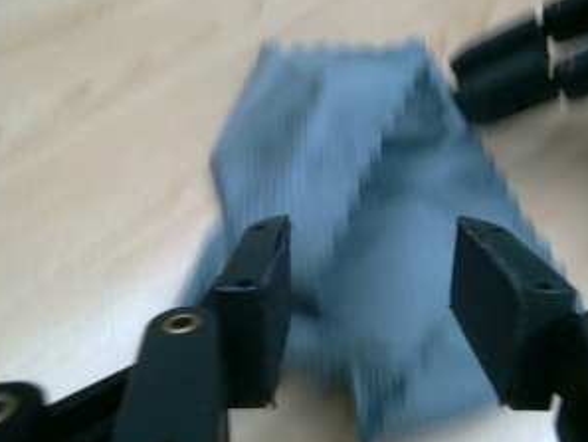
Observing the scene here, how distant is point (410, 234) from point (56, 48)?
9.12 inches

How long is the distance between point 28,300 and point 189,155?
0.09 metres

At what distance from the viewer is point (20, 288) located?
185 millimetres

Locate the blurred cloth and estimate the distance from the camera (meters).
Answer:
(347, 157), 0.191 meters

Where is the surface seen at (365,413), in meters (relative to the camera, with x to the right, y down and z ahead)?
(0.025, 0.068, 0.149)

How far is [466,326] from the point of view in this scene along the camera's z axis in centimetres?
9.2

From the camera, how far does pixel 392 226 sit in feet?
0.61

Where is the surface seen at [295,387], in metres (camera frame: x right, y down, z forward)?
(0.001, 0.062, 0.159)

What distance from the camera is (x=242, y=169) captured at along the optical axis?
0.665 ft

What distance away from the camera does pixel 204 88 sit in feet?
0.79

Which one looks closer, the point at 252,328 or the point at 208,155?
the point at 252,328

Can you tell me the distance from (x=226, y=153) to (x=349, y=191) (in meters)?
0.06

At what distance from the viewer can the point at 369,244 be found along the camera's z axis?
18.3 centimetres

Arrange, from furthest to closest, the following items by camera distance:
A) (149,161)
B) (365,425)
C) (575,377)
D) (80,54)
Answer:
(80,54) > (149,161) > (365,425) > (575,377)

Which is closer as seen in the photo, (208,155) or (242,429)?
(242,429)

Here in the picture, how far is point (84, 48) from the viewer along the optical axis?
26.3 centimetres

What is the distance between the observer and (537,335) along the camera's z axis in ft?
0.23

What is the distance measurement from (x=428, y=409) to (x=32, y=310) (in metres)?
0.16
